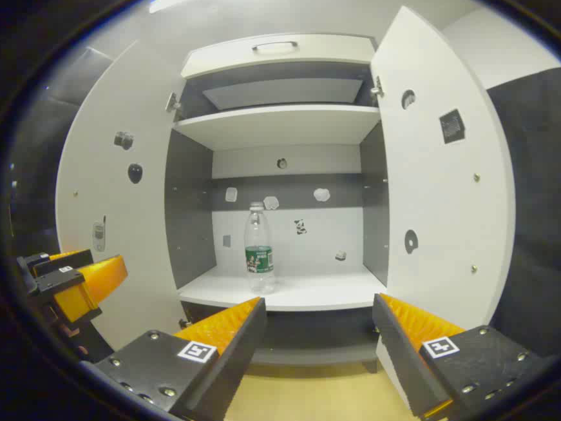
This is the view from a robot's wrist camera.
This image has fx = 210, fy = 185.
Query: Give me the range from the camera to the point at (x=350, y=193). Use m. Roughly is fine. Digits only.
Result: 0.63
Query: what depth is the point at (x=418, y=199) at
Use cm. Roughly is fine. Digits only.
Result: 24
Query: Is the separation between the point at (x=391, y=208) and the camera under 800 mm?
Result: yep
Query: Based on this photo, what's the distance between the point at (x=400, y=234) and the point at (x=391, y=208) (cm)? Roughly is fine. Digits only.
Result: 6
